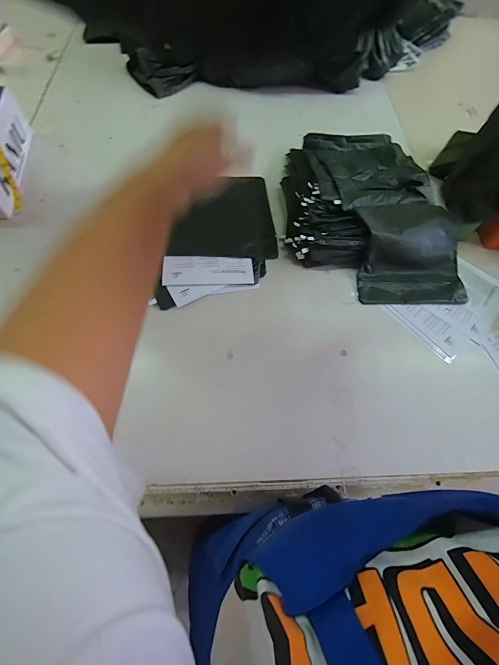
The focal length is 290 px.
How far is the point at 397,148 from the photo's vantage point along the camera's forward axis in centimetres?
90.9

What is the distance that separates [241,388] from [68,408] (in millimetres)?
470

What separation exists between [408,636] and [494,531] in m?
0.10

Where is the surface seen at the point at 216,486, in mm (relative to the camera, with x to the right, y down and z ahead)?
(-58, 270, 516)

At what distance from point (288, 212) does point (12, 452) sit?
0.77 metres

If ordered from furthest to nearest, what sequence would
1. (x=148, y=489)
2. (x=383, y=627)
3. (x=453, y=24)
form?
(x=453, y=24) → (x=148, y=489) → (x=383, y=627)

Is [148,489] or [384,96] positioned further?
[384,96]

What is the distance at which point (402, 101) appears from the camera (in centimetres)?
139.0

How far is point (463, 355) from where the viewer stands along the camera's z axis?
0.68 metres

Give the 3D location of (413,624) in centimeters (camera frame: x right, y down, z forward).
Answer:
(8.6, 15.4, 15.5)

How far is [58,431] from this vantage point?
141 millimetres

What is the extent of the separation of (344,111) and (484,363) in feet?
3.20

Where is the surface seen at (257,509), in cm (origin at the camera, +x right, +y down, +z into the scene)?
(1.3, 31.0, 51.4)

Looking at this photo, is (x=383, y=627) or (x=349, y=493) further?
(x=349, y=493)

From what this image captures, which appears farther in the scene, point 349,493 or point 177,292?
point 177,292

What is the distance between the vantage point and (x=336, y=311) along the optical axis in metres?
0.69

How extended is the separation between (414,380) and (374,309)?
0.598 feet

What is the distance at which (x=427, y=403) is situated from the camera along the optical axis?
0.63 metres

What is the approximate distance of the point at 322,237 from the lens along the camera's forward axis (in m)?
0.70

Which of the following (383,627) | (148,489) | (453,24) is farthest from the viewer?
(453,24)

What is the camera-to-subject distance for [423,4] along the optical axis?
128.8 centimetres

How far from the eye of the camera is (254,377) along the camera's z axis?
2.036 ft

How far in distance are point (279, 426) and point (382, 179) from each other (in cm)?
72.7
